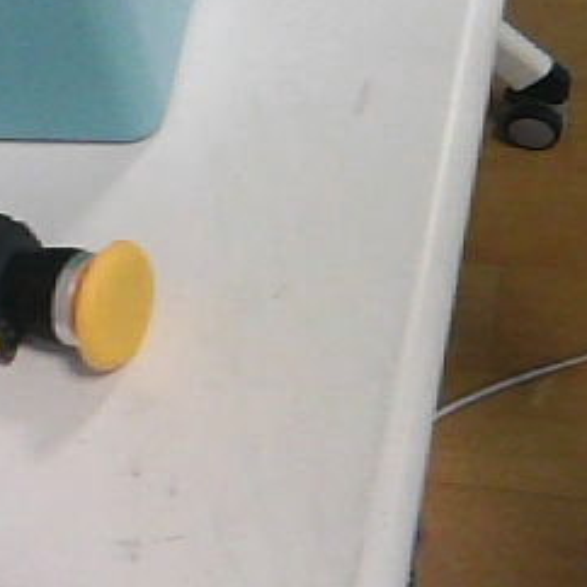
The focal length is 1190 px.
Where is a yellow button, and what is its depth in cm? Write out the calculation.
Location: (115, 294)
Opposite edges: (114, 246), (114, 367)
Size in pixels = 367 − 246 = 121 px
True size ≈ 3.6 cm
Distance = focal length × true size / size in pixels = 1190 × 3.6 / 121 = 35.4 cm
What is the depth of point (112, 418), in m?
0.34
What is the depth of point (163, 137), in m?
0.38
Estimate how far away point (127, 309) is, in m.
0.34
